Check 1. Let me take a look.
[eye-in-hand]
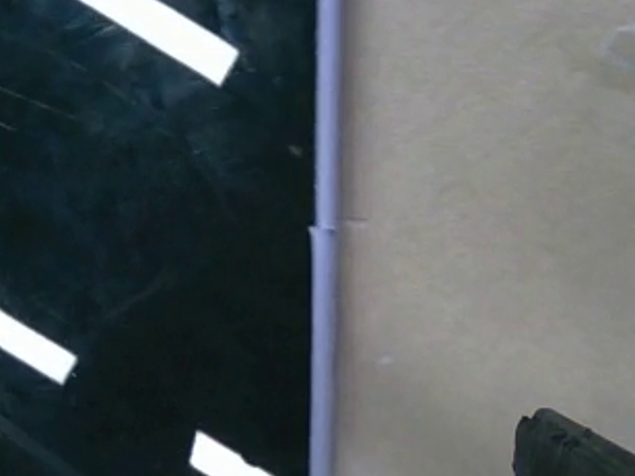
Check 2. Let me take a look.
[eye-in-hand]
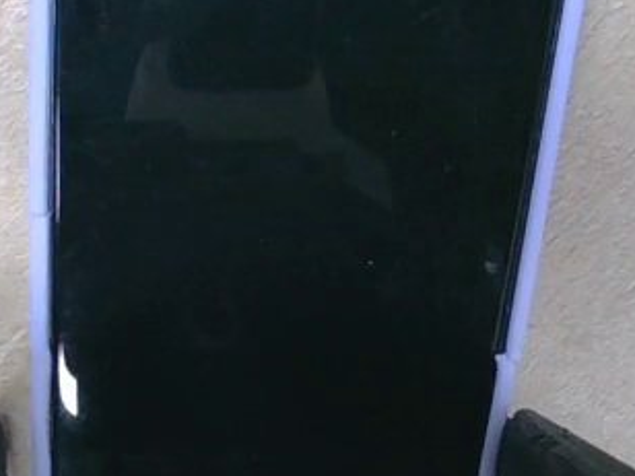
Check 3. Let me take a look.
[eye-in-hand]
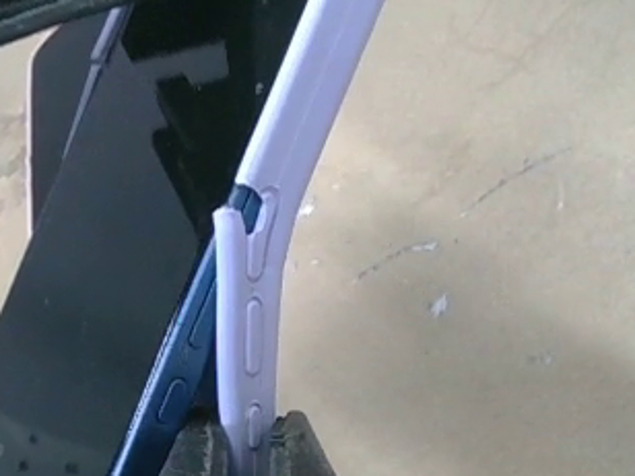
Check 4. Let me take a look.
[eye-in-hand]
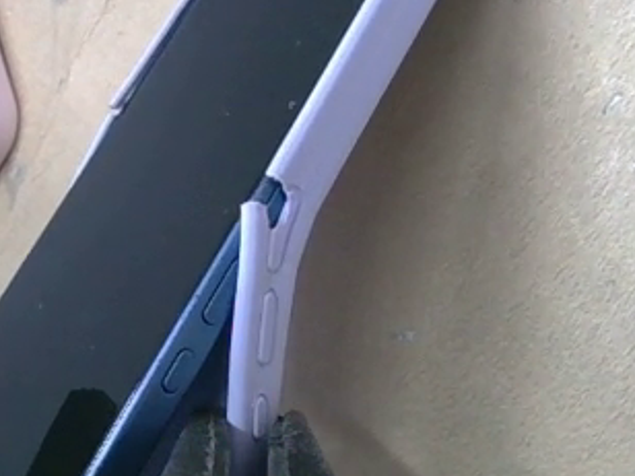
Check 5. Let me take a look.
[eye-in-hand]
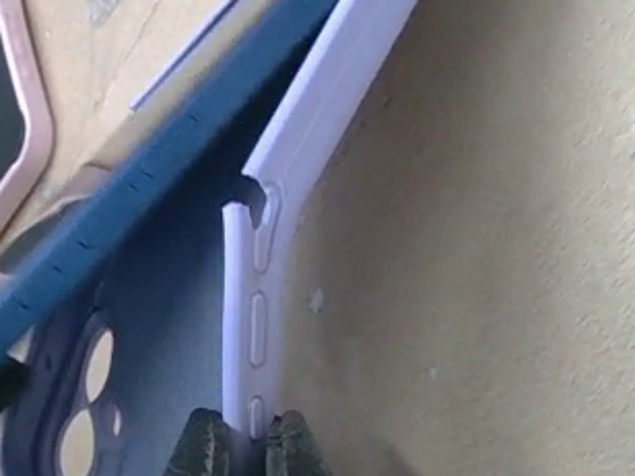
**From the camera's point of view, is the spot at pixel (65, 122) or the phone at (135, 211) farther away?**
the spot at pixel (65, 122)

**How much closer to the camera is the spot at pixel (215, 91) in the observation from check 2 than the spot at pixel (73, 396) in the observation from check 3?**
0.9 inches

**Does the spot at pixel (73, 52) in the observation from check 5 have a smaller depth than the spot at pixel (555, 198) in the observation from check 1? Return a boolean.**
false

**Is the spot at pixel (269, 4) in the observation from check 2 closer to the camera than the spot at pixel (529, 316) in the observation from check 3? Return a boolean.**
true

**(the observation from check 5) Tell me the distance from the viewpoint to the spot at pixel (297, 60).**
about 6.3 inches

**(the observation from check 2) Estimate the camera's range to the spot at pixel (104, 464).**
about 5.6 inches

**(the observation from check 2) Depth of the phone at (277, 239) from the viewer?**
about 5.3 inches

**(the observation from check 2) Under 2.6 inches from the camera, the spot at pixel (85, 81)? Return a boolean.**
false

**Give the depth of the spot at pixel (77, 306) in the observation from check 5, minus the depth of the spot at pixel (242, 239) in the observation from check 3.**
1.7 inches

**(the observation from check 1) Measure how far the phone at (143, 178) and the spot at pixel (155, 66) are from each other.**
about 0.8 inches

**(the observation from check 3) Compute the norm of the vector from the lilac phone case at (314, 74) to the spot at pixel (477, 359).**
about 5.3 inches

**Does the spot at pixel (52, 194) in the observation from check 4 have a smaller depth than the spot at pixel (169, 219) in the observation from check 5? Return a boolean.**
false

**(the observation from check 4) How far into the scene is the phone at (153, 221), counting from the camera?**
about 6.2 inches

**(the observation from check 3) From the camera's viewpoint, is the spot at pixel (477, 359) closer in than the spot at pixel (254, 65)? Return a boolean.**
false

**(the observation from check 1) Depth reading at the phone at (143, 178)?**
about 6.7 inches

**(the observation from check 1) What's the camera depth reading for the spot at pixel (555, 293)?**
about 6.8 inches

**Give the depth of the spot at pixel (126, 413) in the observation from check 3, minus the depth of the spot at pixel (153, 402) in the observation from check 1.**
-1.5 inches

